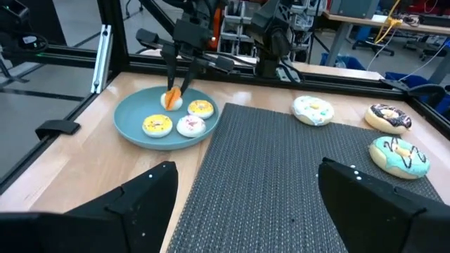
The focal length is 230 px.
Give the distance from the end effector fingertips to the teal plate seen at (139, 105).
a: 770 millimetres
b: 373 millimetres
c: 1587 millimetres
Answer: b
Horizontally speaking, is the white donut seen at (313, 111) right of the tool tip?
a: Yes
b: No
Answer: a
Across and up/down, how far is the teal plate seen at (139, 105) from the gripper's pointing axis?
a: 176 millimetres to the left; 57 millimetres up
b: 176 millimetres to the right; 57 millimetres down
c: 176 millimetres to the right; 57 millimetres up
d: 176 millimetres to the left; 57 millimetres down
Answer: d
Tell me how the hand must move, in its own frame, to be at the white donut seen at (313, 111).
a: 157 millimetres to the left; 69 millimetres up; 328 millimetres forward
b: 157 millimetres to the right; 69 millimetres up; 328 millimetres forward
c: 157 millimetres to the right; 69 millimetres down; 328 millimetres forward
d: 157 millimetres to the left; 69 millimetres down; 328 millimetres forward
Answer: c
